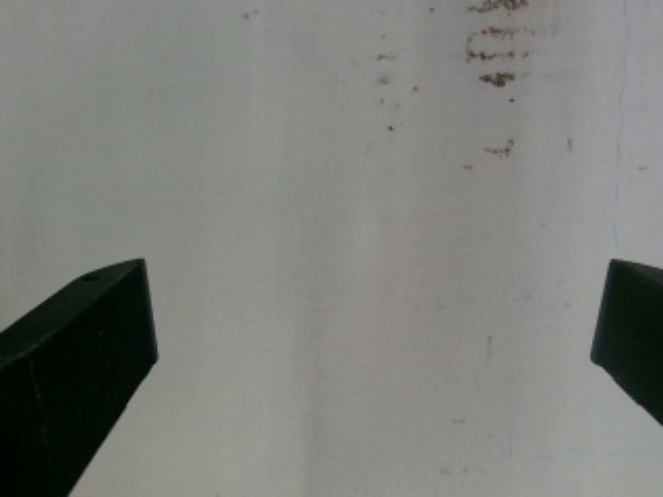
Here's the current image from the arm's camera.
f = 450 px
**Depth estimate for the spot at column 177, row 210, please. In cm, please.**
Approx. 20.9 centimeters

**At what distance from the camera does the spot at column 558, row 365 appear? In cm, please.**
Approx. 22.6 centimeters

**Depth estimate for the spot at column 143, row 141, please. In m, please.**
Approx. 0.205 meters

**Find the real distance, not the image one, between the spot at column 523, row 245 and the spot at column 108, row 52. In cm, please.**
Approx. 21.3 centimeters

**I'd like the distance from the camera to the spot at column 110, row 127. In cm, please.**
Approx. 20.4 centimeters

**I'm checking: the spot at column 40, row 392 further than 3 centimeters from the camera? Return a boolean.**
True

